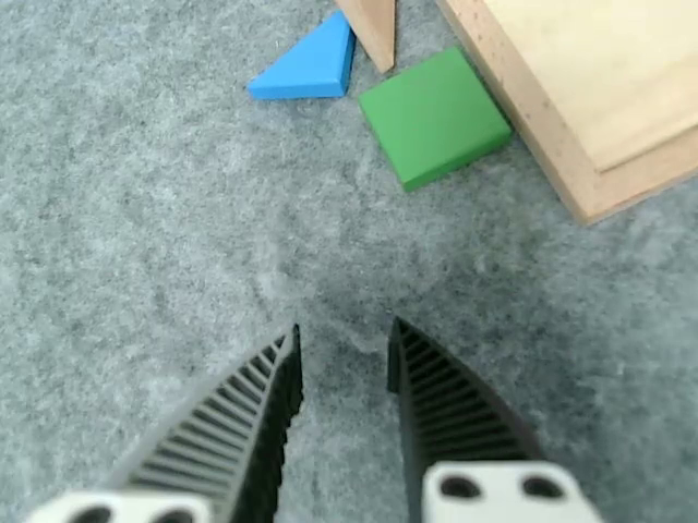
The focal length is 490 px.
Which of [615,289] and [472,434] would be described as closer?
[472,434]

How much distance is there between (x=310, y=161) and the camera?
0.530ft

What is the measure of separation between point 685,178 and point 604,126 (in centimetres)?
2.4

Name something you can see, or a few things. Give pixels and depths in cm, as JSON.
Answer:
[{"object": "green square", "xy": [435, 114], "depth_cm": 14.6}]

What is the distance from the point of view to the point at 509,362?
0.135m

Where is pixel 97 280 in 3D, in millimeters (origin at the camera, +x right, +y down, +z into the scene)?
(-80, 8, 167)

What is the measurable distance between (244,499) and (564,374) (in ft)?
0.299

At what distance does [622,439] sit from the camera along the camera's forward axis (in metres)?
0.128

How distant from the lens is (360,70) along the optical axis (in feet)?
0.550

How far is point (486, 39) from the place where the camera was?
0.470 ft

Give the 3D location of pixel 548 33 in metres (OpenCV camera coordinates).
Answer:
(0.060, -0.063, 0.141)

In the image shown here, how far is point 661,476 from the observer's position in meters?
0.126

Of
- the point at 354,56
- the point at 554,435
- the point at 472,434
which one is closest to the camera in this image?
the point at 472,434

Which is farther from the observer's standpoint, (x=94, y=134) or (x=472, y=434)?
(x=94, y=134)

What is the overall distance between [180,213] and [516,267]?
10.8 cm

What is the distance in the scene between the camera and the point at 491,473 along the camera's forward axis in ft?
0.241

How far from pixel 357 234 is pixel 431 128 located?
0.038 metres

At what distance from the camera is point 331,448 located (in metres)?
0.143
